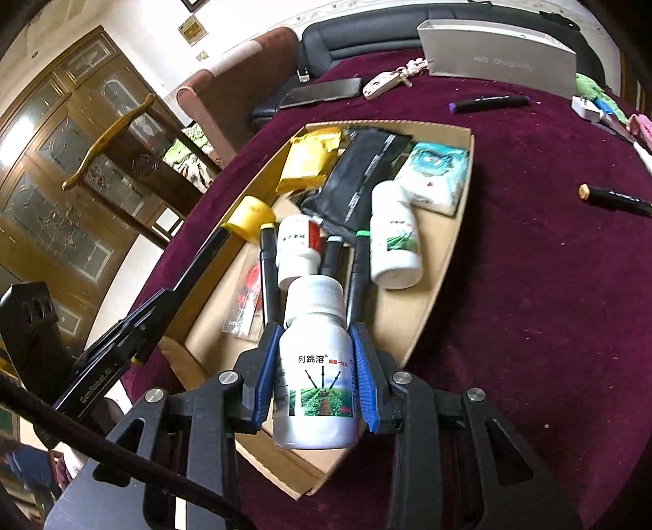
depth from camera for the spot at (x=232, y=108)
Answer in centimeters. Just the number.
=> 111.8
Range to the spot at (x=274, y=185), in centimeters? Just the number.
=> 27.6
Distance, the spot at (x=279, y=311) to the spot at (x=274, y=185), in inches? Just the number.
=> 6.2
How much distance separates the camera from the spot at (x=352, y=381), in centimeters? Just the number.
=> 9.6
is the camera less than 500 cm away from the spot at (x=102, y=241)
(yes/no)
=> Yes
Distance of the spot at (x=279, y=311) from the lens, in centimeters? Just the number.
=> 18.4
